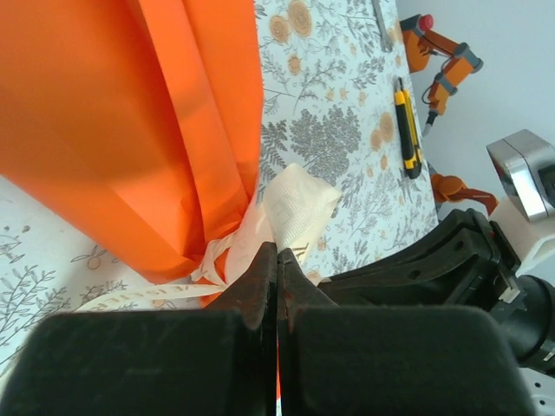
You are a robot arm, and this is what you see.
Prompt: For point (472, 243) and point (250, 285), whose distance to the camera is larger?
Response: point (472, 243)

Prompt: Length of the straight line joining point (195, 98) and point (313, 234)? No need to be exact.
Response: around 0.09 m

Prompt: Give an estimate of the distance between point (414, 350) and point (407, 267). No need to be exact.
Response: around 0.21 m

Prompt: Report the depth value at point (450, 261). No need to be exact.
Response: around 0.20 m

Prompt: Please report the distance between the lens and point (195, 98). No need to be exact.
Response: around 0.17 m

Prompt: Any idea how far point (250, 285) is from point (450, 261)? No need to be exact.
Response: around 0.15 m

